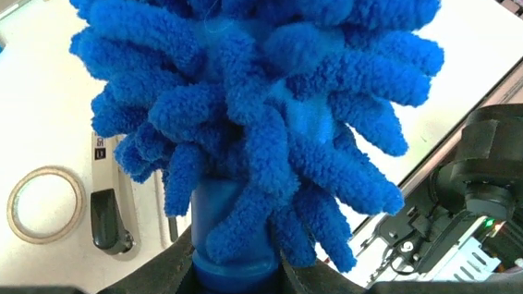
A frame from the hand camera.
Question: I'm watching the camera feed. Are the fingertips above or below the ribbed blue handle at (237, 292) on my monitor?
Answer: above

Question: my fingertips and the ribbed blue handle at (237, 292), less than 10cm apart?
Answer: yes

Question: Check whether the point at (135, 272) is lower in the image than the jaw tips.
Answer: yes

